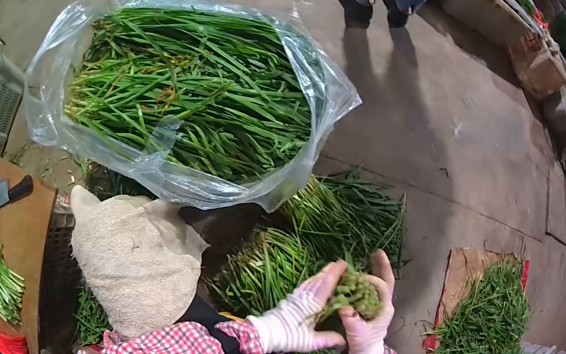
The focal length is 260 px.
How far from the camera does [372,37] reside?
97.0 centimetres

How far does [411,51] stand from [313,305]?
1122 millimetres

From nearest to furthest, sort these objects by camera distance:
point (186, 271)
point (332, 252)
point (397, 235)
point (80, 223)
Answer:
1. point (80, 223)
2. point (186, 271)
3. point (332, 252)
4. point (397, 235)

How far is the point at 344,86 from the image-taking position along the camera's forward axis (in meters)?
0.396

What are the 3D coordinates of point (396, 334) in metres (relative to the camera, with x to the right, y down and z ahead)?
(0.454, 0.590, 0.807)

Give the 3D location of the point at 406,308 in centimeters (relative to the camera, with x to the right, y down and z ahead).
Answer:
(47.8, 48.0, 81.8)

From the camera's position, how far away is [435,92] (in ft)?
3.112

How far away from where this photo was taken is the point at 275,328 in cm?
30.6

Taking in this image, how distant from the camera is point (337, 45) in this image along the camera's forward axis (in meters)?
0.932

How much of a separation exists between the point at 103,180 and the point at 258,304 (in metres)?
0.609

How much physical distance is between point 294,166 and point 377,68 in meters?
0.748

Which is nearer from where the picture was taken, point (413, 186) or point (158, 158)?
point (158, 158)

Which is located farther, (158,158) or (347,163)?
(347,163)

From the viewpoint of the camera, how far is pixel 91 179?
0.699 meters

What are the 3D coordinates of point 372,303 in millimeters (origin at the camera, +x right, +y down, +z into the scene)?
(118, 158, 295)

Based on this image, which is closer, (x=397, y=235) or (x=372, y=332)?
(x=372, y=332)

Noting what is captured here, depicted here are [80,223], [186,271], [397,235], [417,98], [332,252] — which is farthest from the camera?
[417,98]

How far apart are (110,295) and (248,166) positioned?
305 millimetres

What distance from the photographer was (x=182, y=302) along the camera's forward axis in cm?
32.2

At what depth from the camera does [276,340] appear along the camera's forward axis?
29.7 cm

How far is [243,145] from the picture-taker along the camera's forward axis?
0.437 m

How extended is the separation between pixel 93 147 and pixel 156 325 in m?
0.320

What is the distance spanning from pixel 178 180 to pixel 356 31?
979 millimetres
